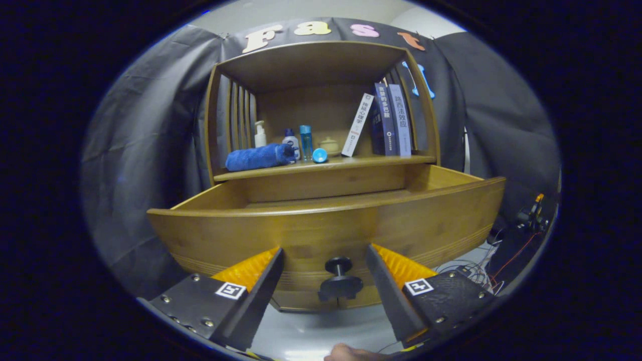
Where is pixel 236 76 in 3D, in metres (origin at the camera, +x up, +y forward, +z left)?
(0.420, 0.358, 0.291)

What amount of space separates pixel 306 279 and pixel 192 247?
160mm

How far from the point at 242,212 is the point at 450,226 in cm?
23.5

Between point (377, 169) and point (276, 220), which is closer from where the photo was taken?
point (276, 220)

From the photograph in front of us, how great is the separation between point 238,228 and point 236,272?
6.2 cm

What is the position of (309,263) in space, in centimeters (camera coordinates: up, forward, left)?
(-9.1, 15.2, 1.5)

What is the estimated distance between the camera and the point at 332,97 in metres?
0.60

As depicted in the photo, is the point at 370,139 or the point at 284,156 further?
the point at 370,139

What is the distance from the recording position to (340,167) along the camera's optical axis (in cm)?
33.2

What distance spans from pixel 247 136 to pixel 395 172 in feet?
1.68

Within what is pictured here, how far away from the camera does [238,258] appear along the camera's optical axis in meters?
0.15

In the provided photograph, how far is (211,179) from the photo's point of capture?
1.081 feet

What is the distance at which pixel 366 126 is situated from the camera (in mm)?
598

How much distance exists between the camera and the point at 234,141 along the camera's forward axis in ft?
1.45

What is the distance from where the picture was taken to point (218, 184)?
1.107ft

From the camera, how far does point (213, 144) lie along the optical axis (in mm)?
325

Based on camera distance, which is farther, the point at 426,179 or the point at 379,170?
the point at 379,170
